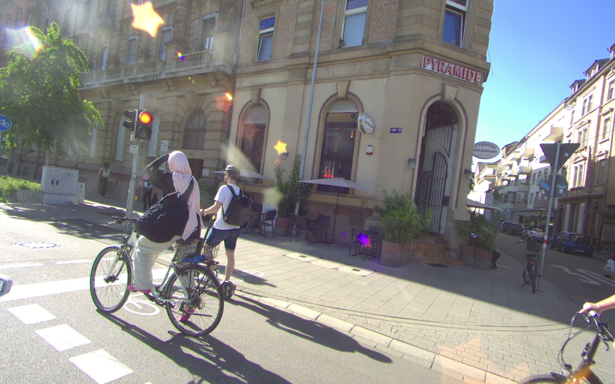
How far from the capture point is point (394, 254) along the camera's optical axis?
815cm

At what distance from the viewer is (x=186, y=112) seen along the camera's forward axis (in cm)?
1567

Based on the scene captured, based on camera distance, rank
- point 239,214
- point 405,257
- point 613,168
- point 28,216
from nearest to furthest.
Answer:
point 239,214
point 405,257
point 28,216
point 613,168

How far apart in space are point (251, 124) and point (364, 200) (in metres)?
6.15

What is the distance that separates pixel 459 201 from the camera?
10.4m

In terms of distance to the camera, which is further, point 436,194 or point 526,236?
point 526,236

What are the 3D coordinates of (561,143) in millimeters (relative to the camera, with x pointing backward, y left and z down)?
(-8008, -6390, -1383)

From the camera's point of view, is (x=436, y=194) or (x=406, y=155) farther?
(x=436, y=194)

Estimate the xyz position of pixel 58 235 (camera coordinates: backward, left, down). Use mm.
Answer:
(-7496, 5938, 785)

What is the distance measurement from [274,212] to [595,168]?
103 ft

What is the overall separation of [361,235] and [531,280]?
179 inches

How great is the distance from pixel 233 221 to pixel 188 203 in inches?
55.1

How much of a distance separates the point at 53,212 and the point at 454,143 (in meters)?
13.6

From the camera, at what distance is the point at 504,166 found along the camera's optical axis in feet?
236

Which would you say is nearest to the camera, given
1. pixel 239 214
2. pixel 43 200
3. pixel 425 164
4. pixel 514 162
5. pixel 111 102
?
pixel 239 214

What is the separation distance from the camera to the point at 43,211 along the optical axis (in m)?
10.6

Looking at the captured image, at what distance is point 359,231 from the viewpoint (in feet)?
27.8

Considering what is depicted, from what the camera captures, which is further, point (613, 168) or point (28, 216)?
point (613, 168)

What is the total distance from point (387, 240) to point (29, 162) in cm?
3085

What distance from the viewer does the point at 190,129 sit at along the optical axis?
51.9 feet

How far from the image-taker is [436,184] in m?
11.2

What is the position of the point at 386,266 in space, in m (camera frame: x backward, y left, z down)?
(-8.11, -1.98, 1.64)

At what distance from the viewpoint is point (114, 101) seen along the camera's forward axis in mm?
18426
